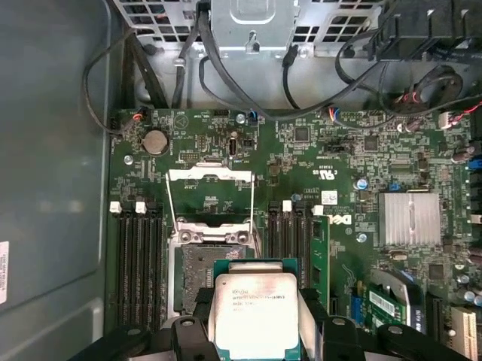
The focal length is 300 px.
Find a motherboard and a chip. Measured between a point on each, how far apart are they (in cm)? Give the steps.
Motherboard: pixel (367, 206), depth ≈ 24.6 cm
Chip: pixel (302, 131), depth ≈ 25.2 cm
Difference in the image plane ≈ 8.1 cm
Depth difference = 25.2 − 24.6 = 0.6 cm
Distance = √(difference in the image plane² + depth difference²) = √(8.1² + 0.6²) = 8.1 cm
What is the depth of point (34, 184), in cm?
16.6
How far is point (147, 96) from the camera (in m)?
0.271
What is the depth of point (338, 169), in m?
0.249
